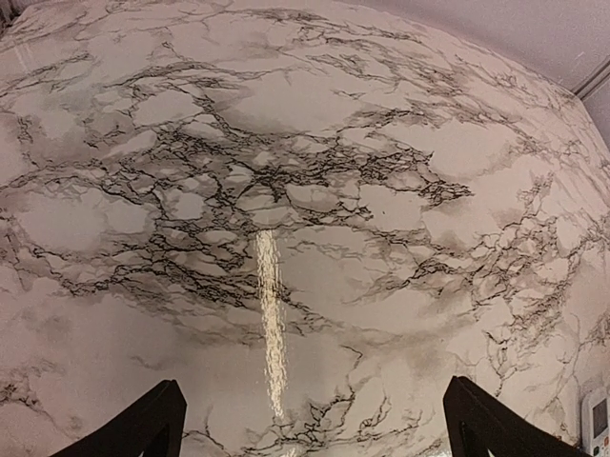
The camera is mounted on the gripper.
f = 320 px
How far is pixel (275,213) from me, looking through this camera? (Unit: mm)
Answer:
226 millimeters.
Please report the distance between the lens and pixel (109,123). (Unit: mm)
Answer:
219 millimeters.
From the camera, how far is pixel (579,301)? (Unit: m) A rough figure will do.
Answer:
0.28 meters.
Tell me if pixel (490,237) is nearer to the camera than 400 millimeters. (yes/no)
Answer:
Yes.
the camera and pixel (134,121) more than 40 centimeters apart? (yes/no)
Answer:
No.
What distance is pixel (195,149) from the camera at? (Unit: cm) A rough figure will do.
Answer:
23 centimeters.
